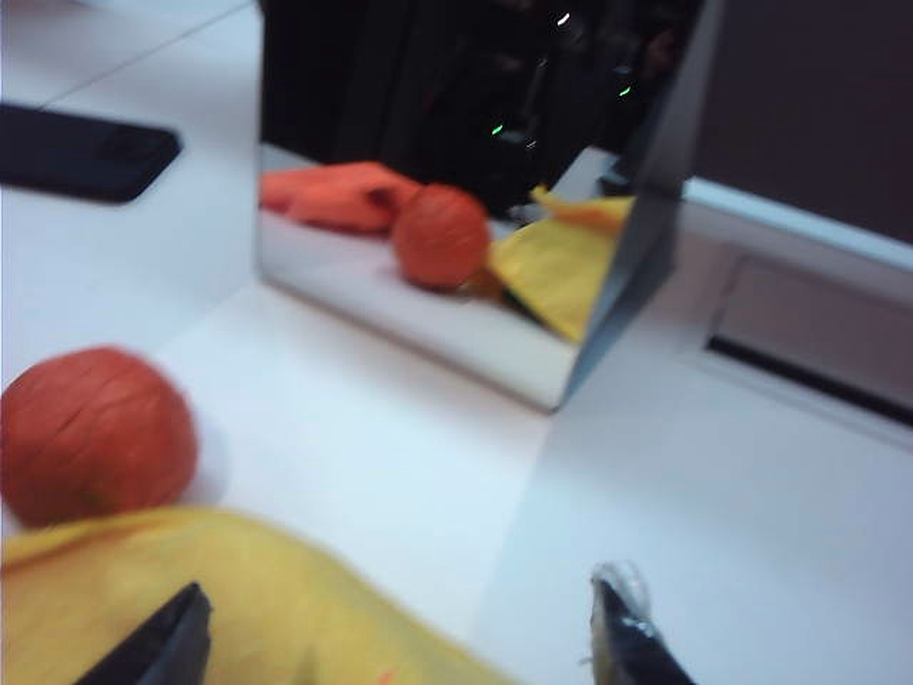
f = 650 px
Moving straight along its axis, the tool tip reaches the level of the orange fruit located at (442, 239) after 23.1 centimetres.
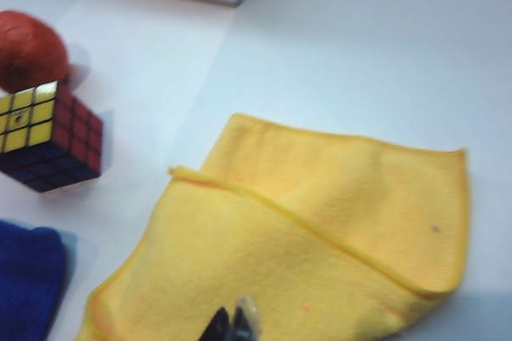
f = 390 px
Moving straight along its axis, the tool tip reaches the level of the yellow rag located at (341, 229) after 12.0 centimetres.
